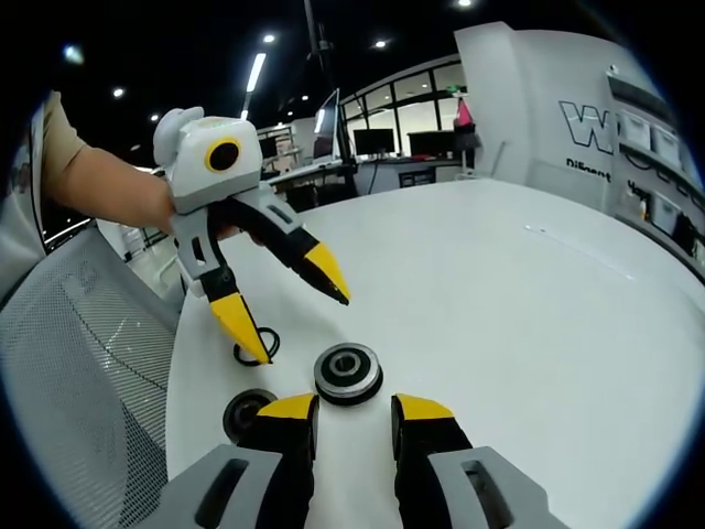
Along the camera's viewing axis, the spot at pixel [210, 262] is 13 cm out.
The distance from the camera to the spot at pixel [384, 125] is 330 cm.
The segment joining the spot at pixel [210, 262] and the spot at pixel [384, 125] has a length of 415 cm.
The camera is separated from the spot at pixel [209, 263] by 13 cm.
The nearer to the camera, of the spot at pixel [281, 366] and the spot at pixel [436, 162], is the spot at pixel [281, 366].
